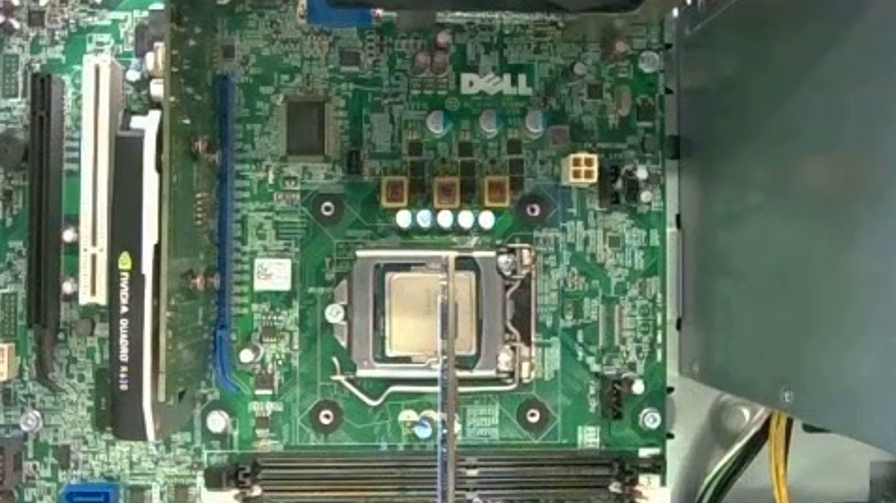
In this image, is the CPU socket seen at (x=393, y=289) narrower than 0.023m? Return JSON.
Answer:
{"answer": false}
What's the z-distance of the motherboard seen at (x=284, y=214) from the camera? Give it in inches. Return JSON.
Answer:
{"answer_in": 10.6}
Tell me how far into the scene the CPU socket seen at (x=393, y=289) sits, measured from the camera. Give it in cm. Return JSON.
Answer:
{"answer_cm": 26.5}
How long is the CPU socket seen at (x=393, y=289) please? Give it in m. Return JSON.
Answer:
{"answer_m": 0.068}
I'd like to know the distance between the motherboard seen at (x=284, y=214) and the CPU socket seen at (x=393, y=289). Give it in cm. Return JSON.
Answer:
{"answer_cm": 4.8}
